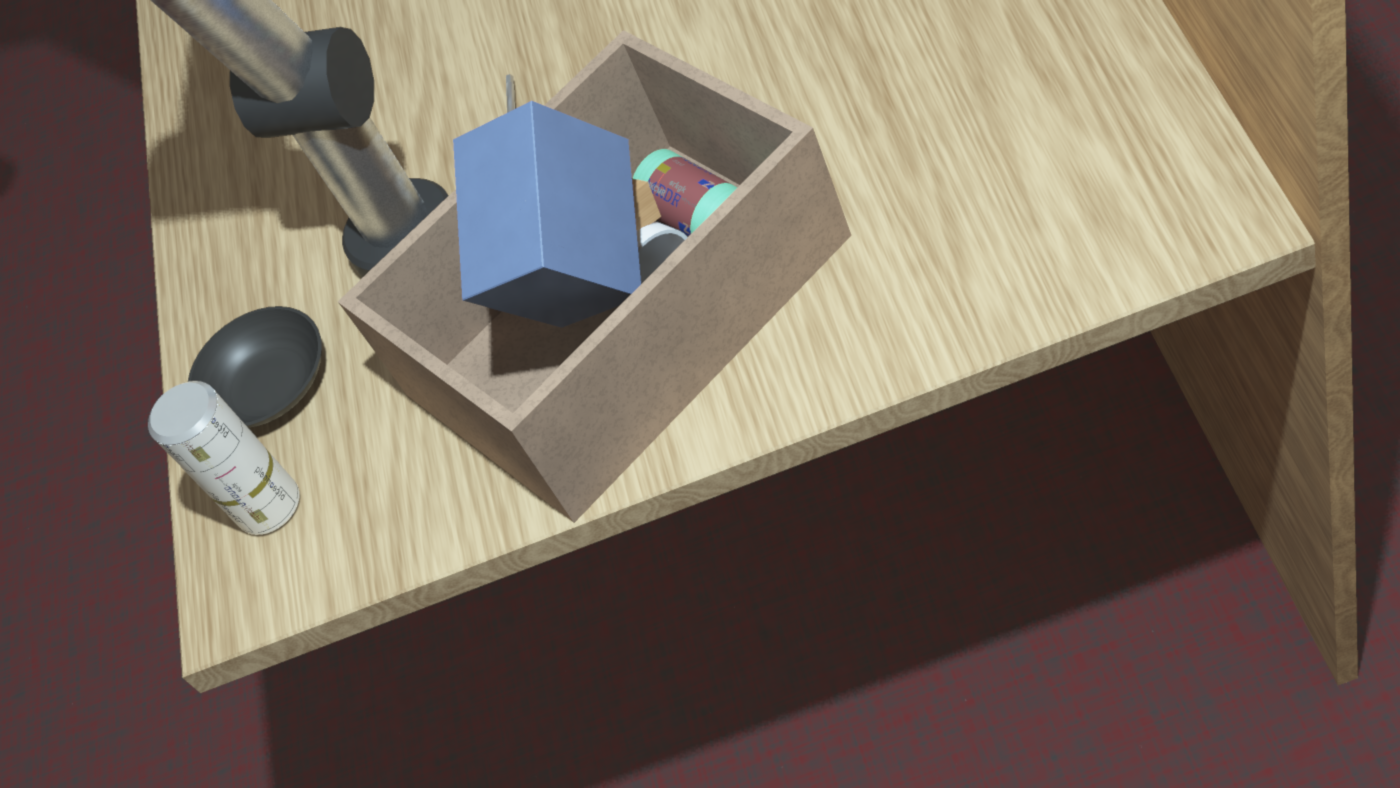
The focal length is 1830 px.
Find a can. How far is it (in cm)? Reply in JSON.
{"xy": [223, 457], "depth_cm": 129.2}
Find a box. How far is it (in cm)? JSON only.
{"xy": [545, 216], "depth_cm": 121.4}
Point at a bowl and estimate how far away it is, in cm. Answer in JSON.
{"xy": [261, 362], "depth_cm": 146.6}
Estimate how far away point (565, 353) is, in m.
1.379
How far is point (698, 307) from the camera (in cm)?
127.7
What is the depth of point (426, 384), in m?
1.303
